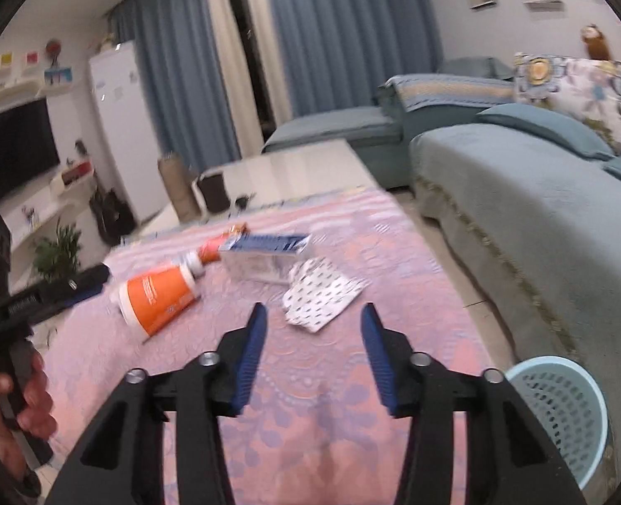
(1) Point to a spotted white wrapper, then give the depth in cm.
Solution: x=321, y=293, 28 centimetres
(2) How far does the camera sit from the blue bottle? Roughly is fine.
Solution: No blue bottle visible.
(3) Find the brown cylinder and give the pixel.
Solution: x=177, y=191
